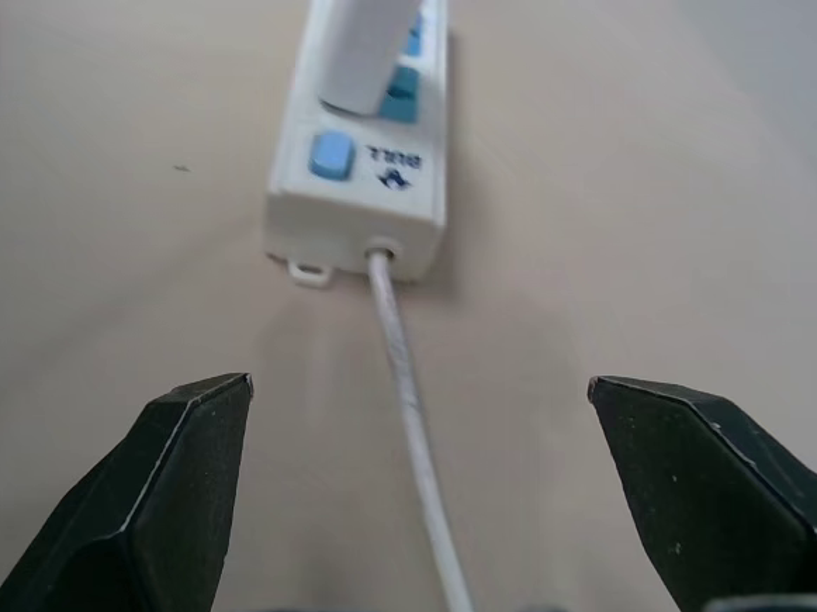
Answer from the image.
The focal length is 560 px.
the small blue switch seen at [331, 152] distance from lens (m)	0.178
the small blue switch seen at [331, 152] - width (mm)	14
